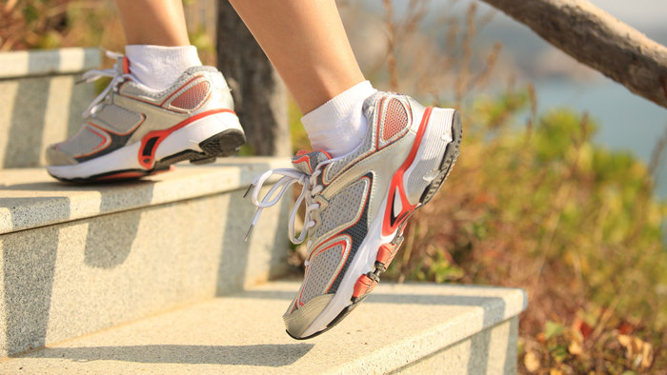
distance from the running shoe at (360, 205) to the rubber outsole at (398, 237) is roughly 55 mm
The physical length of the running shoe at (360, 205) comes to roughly 266 mm.
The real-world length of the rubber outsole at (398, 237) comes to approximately 269 mm.
